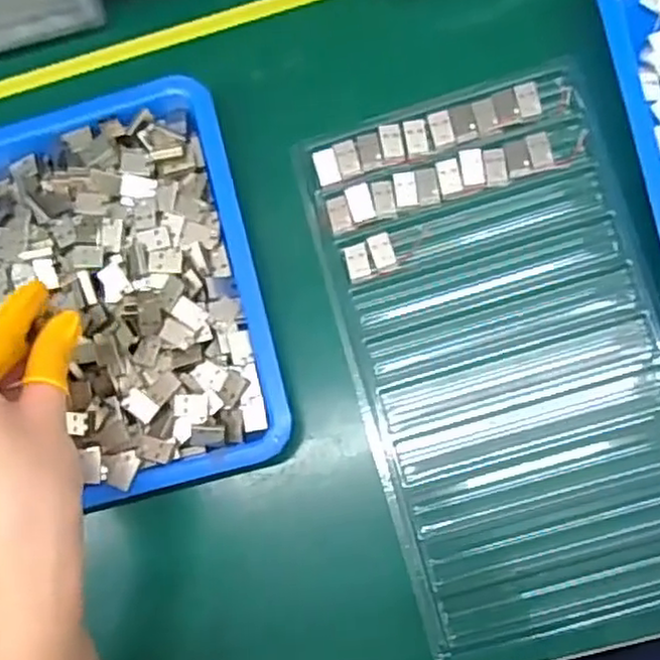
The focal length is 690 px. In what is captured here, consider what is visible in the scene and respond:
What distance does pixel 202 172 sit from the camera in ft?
1.310

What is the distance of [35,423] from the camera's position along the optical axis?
29.0 centimetres

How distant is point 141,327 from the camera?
1.239 feet

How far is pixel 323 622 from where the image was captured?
35.6 cm

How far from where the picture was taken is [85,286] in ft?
1.257

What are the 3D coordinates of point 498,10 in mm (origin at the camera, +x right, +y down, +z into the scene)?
(97, -179, 423)

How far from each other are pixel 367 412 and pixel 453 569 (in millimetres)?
96

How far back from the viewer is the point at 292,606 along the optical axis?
1.194 ft

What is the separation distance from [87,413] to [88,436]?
0.012 m

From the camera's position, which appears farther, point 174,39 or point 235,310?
point 174,39

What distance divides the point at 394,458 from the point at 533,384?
0.086 metres

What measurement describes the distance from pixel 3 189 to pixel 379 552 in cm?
29.4

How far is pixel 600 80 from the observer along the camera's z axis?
39.9 centimetres

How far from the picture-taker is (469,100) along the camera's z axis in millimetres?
399

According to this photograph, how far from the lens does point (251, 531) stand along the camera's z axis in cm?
38.3

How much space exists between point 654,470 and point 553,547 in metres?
0.066

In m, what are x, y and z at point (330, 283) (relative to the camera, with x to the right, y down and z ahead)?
(0.001, -0.023, 0.393)

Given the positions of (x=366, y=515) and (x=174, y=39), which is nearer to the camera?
(x=366, y=515)

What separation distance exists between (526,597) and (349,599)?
3.70 inches

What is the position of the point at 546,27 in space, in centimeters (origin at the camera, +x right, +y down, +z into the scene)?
(12.3, -16.6, 41.4)
